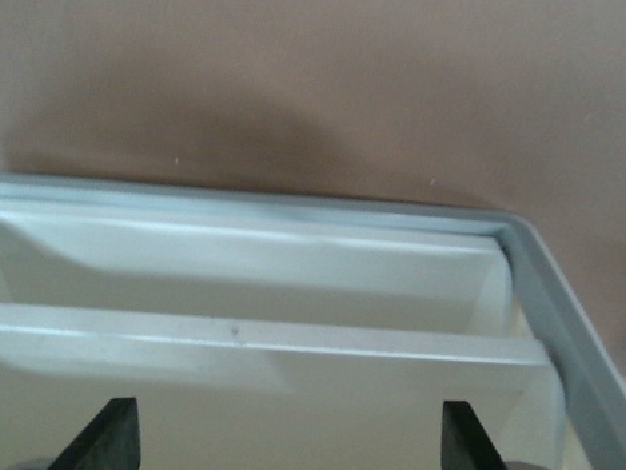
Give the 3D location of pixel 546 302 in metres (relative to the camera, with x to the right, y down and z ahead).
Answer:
(0.097, 0.028, 0.213)

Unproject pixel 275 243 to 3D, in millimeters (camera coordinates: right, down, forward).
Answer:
(-18, 4, 251)

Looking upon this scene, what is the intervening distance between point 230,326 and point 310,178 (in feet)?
0.305

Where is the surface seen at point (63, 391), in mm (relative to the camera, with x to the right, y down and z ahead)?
(-100, 63, 207)

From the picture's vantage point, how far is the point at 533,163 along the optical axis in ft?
0.804

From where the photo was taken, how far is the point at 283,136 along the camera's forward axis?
0.243 m

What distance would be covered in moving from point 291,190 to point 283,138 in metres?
0.029

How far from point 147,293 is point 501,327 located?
0.175m

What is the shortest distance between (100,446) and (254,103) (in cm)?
15.7

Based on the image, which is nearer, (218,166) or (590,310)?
(218,166)

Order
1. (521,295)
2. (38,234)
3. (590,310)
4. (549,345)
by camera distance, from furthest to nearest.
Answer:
(590,310), (38,234), (521,295), (549,345)

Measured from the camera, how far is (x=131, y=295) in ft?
0.881

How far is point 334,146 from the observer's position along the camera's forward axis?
0.803ft

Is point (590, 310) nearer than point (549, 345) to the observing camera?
No

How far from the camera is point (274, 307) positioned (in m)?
0.273

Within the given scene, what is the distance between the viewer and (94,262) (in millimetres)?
258

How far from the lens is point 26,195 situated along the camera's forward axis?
0.246 metres

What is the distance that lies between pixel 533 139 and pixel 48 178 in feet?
0.759

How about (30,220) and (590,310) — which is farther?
(590,310)

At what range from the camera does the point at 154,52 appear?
223 millimetres

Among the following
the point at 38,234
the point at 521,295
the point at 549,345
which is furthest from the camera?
the point at 38,234

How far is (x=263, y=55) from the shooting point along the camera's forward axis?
221 millimetres

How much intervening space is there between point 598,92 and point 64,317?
0.238 metres
